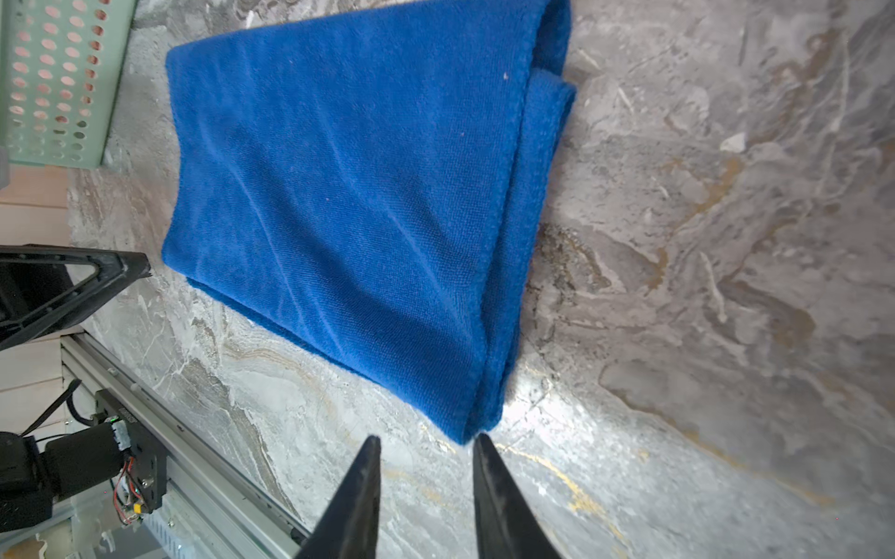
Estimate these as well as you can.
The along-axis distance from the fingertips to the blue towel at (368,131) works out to 0.100 m.
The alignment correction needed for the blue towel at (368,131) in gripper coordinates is 0.026 m left and 0.078 m up.
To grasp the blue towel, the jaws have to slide left.
